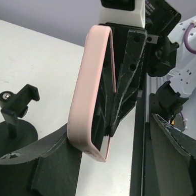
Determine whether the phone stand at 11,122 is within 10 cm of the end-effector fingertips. no
